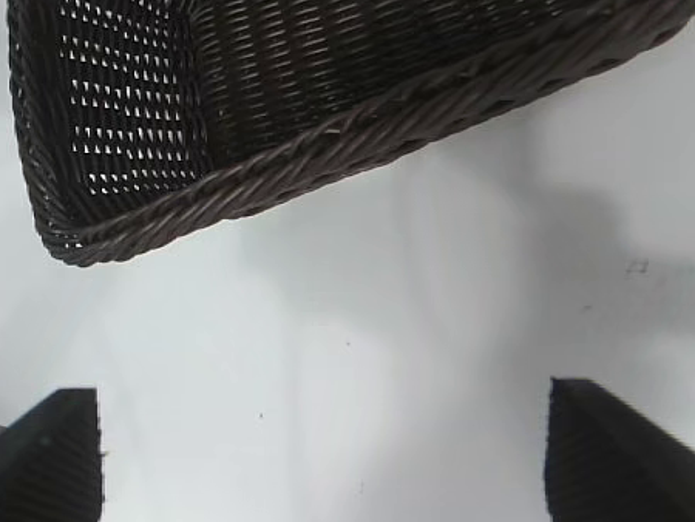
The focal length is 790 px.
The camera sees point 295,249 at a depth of 0.362 m.
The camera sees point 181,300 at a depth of 0.393 m.
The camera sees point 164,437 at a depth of 0.385 m.
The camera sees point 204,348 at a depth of 0.381 m.
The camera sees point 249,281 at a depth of 0.372 m.
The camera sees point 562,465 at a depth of 0.114 m.
